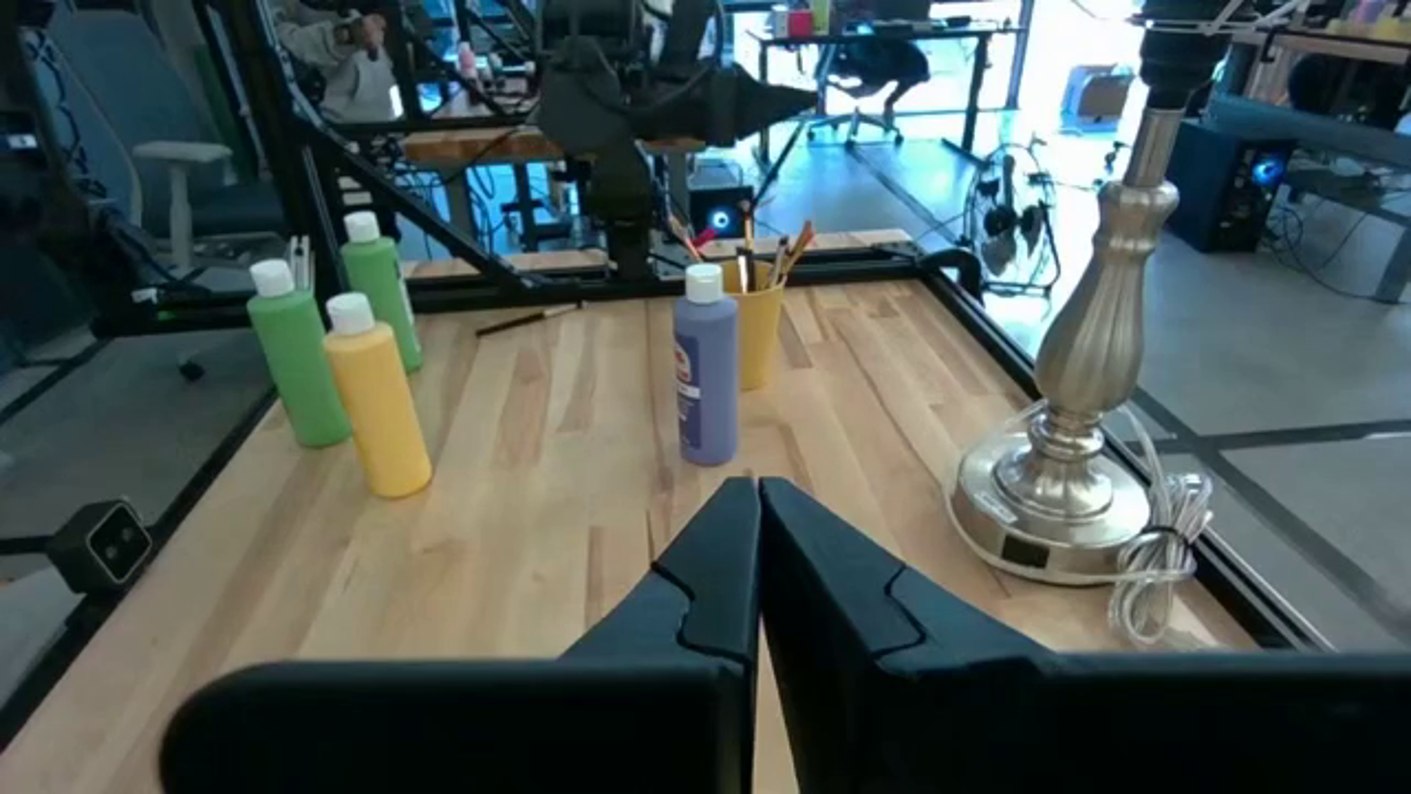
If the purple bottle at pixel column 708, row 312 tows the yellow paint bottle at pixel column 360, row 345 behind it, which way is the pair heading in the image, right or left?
Right.
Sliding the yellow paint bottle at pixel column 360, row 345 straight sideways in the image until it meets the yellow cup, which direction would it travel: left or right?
Right.
